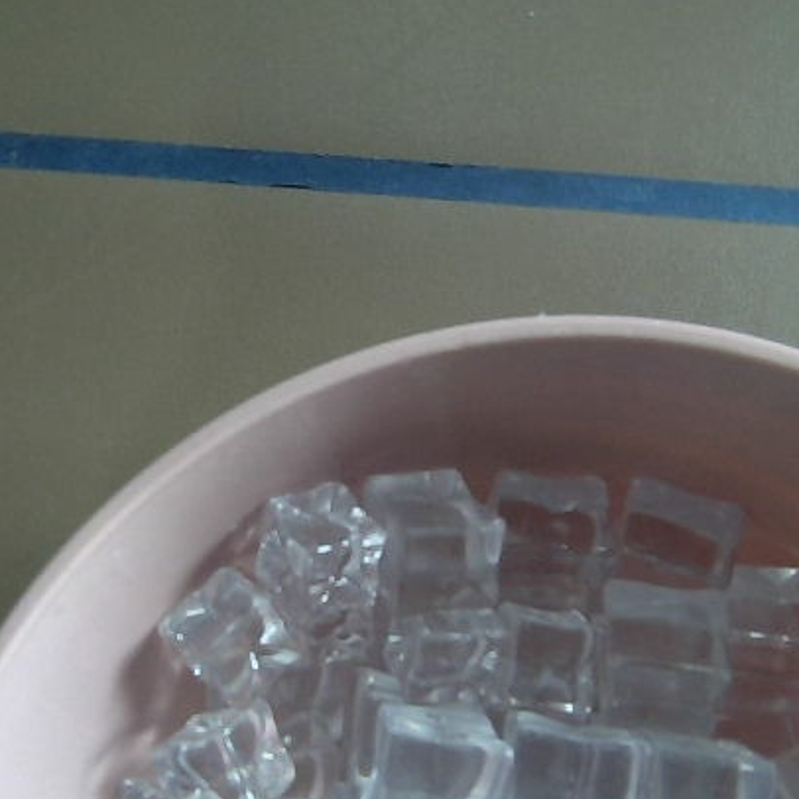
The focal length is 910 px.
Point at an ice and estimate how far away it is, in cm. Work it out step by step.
Location: (679, 534)
Edge pixels: (621, 524), (732, 551)
Span in pixels = √((732 − 621)² + (551 − 524)²) = 114 px
Actual span ≈ 2.2 cm
Depth = focal length × actual span ÷ span in pixels = 910 × 2.2 ÷ 114 = 17.6 cm
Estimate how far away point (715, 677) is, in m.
0.173
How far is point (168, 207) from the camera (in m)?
0.245
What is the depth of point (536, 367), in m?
0.147
